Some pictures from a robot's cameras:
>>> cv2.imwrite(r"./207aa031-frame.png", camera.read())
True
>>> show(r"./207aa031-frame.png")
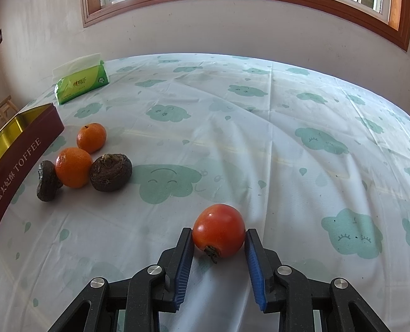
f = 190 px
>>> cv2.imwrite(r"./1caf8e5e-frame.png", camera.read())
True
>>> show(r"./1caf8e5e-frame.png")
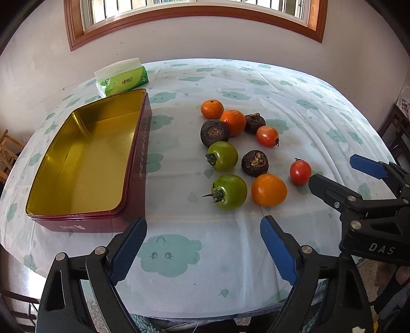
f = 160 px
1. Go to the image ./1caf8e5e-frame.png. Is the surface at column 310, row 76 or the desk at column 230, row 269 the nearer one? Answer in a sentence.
Depth-wise, of the surface at column 310, row 76 and the desk at column 230, row 269, the nearer is the desk at column 230, row 269.
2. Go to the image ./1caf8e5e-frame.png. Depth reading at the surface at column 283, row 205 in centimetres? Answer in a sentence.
Looking through the camera, the surface at column 283, row 205 is about 16.8 centimeters away.
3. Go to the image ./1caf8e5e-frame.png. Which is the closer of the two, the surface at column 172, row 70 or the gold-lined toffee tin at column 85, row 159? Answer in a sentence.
When the surface at column 172, row 70 and the gold-lined toffee tin at column 85, row 159 are compared by distance to the camera, the closer is the gold-lined toffee tin at column 85, row 159.
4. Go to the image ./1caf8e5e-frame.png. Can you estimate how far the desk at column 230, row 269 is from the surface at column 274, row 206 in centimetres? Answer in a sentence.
Measured point to point, the surface at column 274, row 206 and the desk at column 230, row 269 are 8.1 centimeters apart.
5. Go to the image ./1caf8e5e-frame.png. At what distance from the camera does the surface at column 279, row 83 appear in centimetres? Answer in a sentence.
Looking through the camera, the surface at column 279, row 83 is about 39.3 centimeters away.
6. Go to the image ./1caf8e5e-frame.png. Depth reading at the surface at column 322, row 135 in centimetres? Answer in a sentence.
The distance between the lens and the surface at column 322, row 135 is 24.9 centimeters.
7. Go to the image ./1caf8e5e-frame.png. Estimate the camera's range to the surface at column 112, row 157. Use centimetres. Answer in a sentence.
From where the picture was taken, the surface at column 112, row 157 is about 21.1 centimeters away.
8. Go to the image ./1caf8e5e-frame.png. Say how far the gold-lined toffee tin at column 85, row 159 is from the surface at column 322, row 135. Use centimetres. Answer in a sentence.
The actual distance between the gold-lined toffee tin at column 85, row 159 and the surface at column 322, row 135 is close to 44.5 centimeters.
